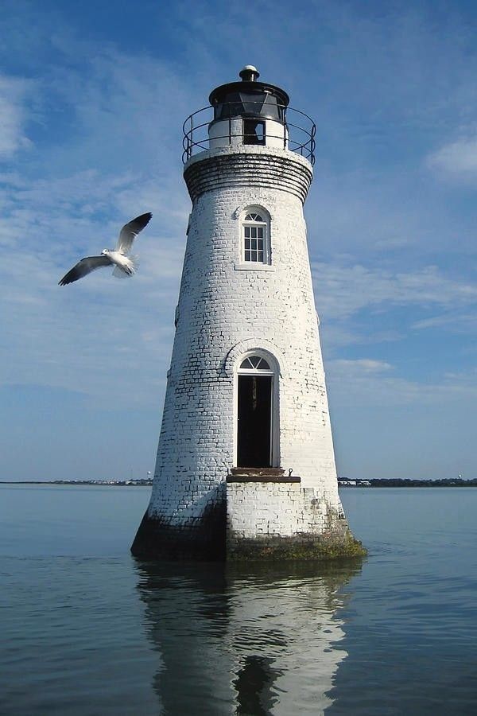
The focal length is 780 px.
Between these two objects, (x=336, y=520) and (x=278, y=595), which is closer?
(x=278, y=595)

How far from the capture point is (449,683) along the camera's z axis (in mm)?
8828

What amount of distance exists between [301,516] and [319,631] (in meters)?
5.09

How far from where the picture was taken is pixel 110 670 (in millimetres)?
9148

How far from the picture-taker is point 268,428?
65.1 feet

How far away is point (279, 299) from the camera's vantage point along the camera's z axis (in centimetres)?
1748

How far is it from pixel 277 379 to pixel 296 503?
2720 millimetres

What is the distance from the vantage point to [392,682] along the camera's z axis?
346 inches

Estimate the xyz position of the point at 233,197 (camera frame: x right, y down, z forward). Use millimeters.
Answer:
(-119, -3687, 17875)

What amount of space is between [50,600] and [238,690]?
247 inches

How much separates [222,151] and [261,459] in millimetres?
7582

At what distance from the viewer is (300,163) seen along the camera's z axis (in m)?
18.3

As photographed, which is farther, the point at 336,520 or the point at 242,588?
the point at 336,520

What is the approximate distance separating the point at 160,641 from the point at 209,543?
545 centimetres

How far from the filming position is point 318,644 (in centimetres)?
1042

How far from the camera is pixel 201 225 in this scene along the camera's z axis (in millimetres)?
18203

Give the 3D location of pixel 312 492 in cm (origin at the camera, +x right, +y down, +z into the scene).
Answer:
(159, 288, 1661)

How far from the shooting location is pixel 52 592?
14.5 metres

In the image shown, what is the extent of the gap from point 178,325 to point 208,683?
424 inches

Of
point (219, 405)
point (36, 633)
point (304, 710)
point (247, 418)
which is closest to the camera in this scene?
point (304, 710)

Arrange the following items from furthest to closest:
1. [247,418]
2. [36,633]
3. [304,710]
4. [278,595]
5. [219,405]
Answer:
[247,418]
[219,405]
[278,595]
[36,633]
[304,710]

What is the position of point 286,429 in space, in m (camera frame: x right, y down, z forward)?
(1.04, 1.54, 16.84)

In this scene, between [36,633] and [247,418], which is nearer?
[36,633]
